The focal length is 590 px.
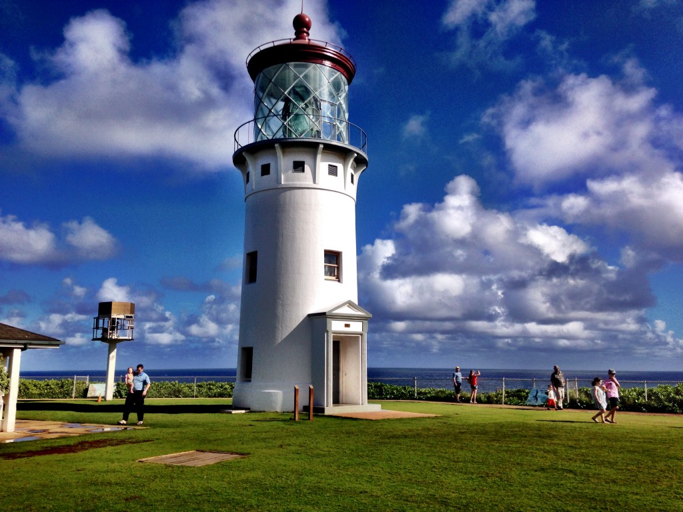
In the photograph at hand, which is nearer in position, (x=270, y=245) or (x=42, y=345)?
(x=42, y=345)

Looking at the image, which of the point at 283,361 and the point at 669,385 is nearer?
the point at 283,361

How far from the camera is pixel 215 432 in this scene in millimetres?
13586

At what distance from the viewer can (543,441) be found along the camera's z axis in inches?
468

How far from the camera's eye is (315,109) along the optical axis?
22.1m

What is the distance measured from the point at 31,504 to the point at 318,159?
643 inches

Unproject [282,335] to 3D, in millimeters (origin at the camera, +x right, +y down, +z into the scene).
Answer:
(-2065, 2789, 20562)

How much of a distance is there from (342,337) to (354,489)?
14.3m

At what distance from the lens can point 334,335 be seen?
21266 mm

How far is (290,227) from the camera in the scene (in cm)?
2123

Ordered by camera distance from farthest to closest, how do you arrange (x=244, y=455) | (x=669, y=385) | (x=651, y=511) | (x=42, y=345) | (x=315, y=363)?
(x=669, y=385) > (x=315, y=363) > (x=42, y=345) > (x=244, y=455) > (x=651, y=511)

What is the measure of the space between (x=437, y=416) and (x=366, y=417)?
228cm

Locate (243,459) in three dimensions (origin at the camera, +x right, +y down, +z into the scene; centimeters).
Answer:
(-164, 339, 982)

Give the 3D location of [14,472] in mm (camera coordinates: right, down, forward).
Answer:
(-4845, 3205, 8703)

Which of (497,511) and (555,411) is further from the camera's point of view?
(555,411)

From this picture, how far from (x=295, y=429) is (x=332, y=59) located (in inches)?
552

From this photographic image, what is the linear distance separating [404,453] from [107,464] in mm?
4993

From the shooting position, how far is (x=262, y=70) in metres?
22.5

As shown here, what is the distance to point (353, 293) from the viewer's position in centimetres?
2230

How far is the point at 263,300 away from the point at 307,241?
266 centimetres

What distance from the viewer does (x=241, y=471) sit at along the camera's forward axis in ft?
28.8

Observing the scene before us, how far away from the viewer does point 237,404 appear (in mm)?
21125

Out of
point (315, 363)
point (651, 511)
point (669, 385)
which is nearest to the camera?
point (651, 511)
